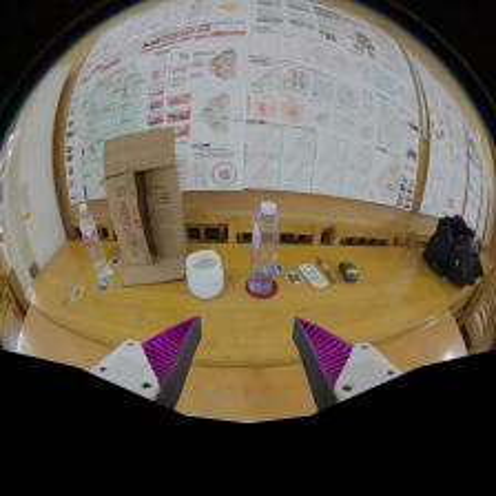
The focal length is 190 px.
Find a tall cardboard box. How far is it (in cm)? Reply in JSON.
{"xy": [142, 178], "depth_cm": 46.8}
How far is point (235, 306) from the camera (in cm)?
45.6
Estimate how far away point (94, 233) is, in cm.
48.2
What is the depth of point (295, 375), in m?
0.34
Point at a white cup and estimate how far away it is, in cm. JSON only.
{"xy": [204, 273], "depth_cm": 42.2}
